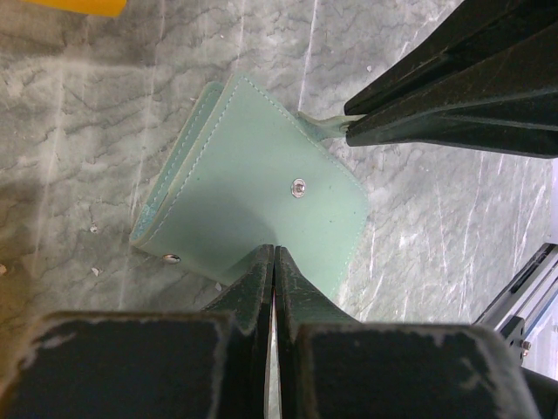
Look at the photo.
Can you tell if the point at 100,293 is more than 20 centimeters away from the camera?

No

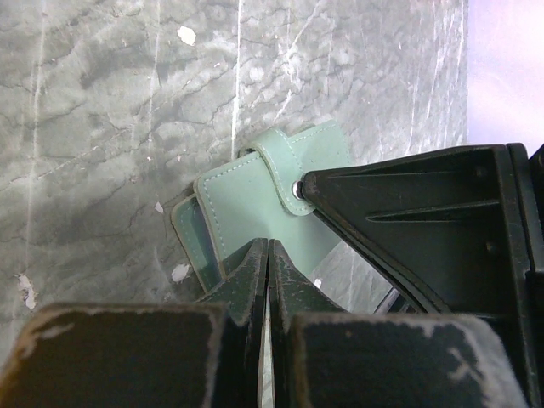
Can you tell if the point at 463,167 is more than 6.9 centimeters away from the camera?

Yes

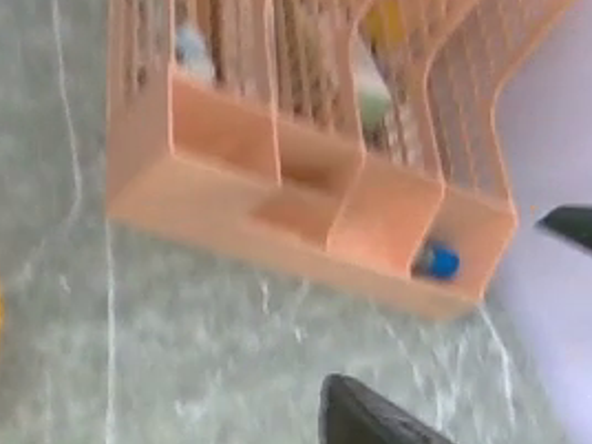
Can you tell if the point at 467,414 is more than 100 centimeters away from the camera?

No

